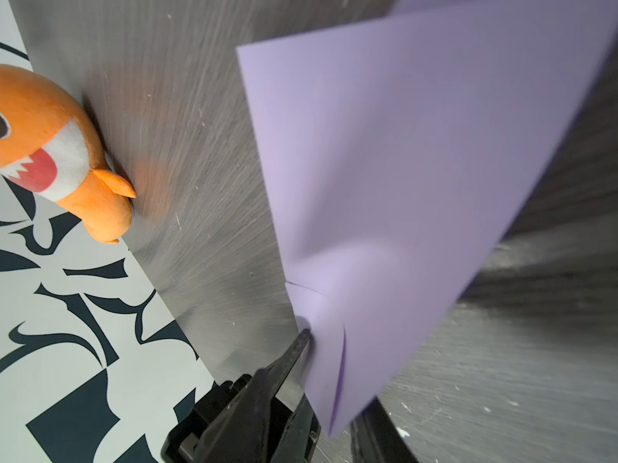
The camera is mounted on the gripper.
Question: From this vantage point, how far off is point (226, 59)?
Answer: Maybe 10.9 centimetres.

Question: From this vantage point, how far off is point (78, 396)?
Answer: Maybe 54.0 centimetres.

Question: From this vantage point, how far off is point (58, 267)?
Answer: Maybe 57.2 centimetres.

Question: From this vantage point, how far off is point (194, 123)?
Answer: Maybe 15.1 centimetres.

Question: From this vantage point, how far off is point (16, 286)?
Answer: Maybe 52.9 centimetres.

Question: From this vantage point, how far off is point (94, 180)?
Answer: Maybe 30.1 centimetres.

